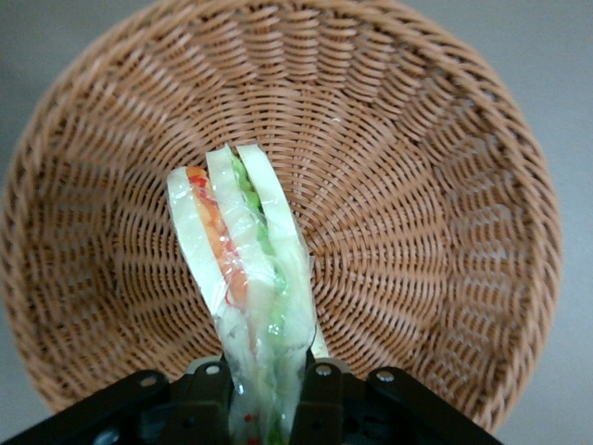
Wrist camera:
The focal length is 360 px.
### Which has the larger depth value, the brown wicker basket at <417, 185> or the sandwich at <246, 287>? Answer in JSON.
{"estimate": "brown wicker basket"}

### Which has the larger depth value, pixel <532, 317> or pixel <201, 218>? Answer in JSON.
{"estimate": "pixel <532, 317>"}

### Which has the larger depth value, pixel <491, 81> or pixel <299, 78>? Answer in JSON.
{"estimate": "pixel <299, 78>"}

